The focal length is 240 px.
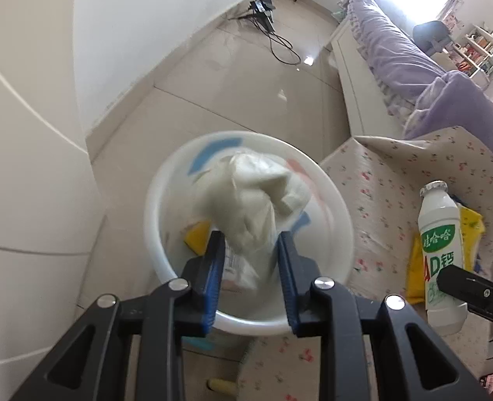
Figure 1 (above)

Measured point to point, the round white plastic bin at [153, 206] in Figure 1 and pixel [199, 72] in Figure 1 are 0.705 metres apart.
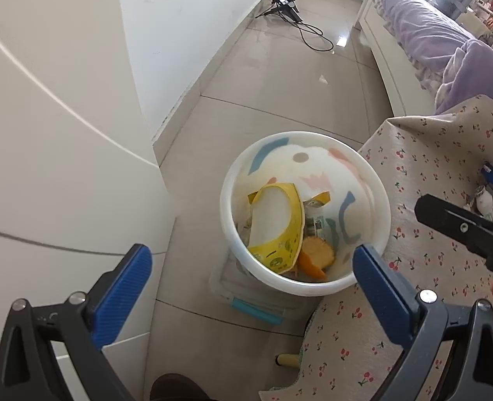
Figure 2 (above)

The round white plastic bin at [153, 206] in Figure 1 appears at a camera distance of 0.171 metres.
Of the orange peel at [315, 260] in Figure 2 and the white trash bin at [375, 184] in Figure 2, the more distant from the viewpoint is the orange peel.
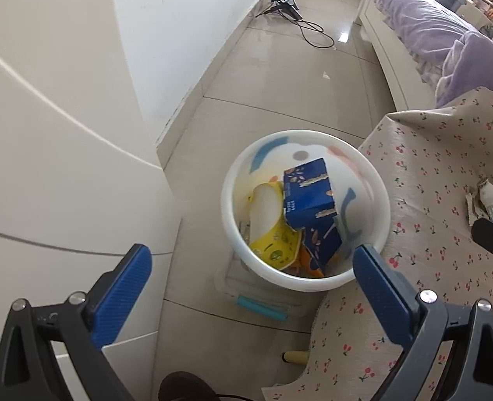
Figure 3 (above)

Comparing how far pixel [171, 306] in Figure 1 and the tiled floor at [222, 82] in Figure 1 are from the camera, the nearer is pixel [171, 306] in Figure 1.
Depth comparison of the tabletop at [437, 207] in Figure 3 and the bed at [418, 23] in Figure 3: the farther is the bed.
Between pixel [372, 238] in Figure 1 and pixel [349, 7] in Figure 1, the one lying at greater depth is pixel [349, 7] in Figure 1.
